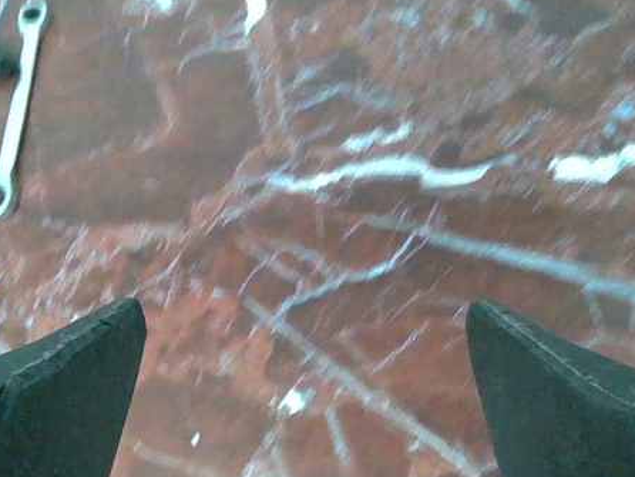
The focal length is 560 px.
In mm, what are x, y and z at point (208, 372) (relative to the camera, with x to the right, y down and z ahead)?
(-54, 66, 276)

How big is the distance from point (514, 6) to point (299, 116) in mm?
130

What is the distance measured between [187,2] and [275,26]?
5.9 centimetres

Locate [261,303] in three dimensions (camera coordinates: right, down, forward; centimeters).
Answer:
(-2.8, 3.3, 28.0)

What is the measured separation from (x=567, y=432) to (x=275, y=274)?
20.3 centimetres

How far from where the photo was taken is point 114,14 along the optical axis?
1.107 ft

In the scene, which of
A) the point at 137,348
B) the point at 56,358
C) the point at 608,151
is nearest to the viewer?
the point at 56,358

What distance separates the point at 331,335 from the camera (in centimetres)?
27.2

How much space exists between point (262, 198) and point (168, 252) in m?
0.057

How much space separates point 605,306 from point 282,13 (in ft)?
0.756

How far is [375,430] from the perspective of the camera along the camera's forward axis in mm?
258

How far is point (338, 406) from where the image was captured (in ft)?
0.863

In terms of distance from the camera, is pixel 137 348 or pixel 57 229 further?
pixel 57 229

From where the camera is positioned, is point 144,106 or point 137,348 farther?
point 144,106

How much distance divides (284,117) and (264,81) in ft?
0.083

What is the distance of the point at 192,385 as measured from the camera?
0.902ft

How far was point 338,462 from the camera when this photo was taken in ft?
0.842

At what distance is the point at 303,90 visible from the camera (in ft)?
1.006

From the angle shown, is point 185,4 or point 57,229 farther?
point 185,4

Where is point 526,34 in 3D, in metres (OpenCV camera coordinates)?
(0.110, -0.108, 0.297)

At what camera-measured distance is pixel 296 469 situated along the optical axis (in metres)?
0.258

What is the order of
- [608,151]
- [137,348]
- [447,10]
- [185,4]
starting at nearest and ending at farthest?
1. [137,348]
2. [608,151]
3. [447,10]
4. [185,4]

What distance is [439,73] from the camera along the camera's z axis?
29.8 cm
